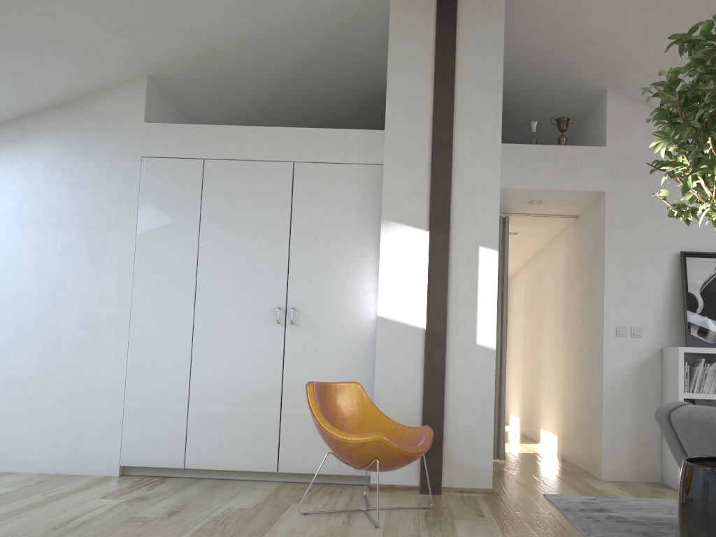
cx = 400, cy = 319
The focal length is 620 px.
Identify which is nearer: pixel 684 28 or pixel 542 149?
pixel 684 28

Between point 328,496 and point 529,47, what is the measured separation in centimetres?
377

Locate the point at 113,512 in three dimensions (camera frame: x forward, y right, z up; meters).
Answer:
(3.26, -1.51, -1.01)

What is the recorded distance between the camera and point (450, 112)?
167 inches

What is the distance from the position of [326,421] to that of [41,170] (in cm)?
290

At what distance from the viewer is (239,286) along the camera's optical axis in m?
4.35

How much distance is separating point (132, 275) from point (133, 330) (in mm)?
384

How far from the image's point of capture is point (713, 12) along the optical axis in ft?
12.5

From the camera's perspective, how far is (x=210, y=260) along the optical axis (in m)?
4.36

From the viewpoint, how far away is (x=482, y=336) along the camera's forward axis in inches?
163

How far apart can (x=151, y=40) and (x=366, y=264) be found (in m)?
2.05

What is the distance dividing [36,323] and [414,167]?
285 centimetres

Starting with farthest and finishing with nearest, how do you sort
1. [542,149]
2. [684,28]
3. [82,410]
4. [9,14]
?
[542,149] > [82,410] > [684,28] > [9,14]

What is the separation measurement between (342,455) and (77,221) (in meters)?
2.65

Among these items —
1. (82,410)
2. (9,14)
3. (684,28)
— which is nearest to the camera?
(9,14)

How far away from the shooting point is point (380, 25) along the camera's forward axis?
192 inches

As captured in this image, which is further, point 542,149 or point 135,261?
point 542,149

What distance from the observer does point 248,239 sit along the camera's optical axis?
4370mm

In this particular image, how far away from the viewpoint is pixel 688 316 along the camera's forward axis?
15.8ft

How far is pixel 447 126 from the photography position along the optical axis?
424cm

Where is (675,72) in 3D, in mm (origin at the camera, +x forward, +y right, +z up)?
(2201, 975, 878)

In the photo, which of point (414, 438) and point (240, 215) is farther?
point (240, 215)

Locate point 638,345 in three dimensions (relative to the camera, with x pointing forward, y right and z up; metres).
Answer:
(4.92, 1.88, -0.20)
